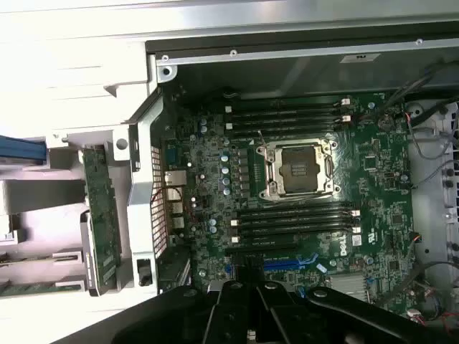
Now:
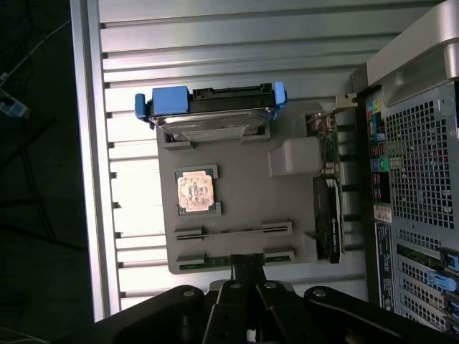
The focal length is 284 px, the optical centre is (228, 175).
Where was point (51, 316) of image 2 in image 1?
out of view
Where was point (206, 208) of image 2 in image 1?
[4, 236]
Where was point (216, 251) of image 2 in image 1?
[19, 279]
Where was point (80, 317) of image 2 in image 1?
hidden
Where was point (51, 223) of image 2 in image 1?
out of view
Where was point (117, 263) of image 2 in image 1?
out of view
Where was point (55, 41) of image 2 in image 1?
out of view
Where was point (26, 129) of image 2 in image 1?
out of view
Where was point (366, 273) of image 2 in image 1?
hidden
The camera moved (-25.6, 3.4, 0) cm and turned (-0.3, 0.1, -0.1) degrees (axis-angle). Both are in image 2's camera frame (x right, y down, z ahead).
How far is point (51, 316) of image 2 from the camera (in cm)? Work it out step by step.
In image 1: out of view, so can't triangulate
Depth: about 118.3 cm
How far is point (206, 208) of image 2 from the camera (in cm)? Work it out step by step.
In image 1: (4, 236)
Lens distortion: small
Corrected for the turn = (4, 236) rotated by (0.3, -0.1, 0.1) degrees = (3, 234)
Shift in x = 3 - 206 = -203 px
Pixels from centre = 3 - 228 = -225 px
Depth = (focal length * move right - pixels from centre * move ahead) / shift = (284 * (-25.6) - (-225) * 0) / (-203) = (-7270.4 - 0) / (-203) = -7270.4 / (-203) = 35.8 cm
